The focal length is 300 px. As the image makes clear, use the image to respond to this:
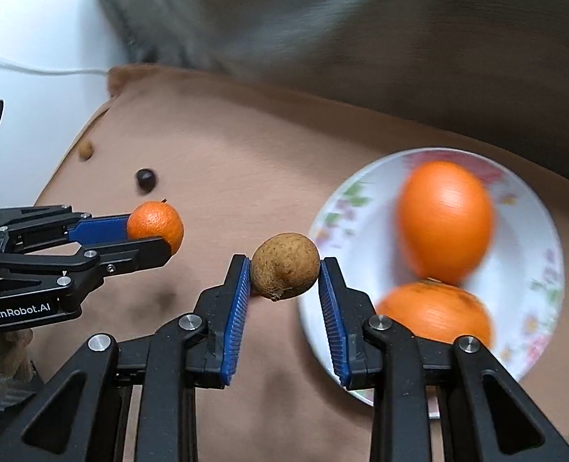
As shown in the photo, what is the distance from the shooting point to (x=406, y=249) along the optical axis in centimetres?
16.5

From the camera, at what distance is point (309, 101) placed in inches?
10.40

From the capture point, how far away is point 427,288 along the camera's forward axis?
0.139 meters

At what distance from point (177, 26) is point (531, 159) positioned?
1.235ft

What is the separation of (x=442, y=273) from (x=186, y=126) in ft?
0.983

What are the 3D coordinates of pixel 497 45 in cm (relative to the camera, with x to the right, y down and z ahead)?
(12.1, -9.8, 11.2)

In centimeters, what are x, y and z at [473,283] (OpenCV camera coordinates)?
(12.9, 4.0, 17.6)

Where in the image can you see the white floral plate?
[538, 266]

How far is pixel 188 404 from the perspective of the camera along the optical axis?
5.8 cm

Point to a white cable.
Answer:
[6,64]

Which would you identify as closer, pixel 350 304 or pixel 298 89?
pixel 350 304

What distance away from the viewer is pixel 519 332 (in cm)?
14.1

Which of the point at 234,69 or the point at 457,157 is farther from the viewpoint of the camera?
the point at 234,69

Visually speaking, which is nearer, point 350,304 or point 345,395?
point 350,304

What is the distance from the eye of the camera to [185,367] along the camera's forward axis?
6.7 centimetres

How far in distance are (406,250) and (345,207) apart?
0.182 ft

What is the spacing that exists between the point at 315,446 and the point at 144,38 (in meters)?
0.506

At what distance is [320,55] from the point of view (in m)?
0.189

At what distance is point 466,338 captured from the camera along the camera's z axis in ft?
0.235

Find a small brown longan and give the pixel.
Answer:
[285, 266]
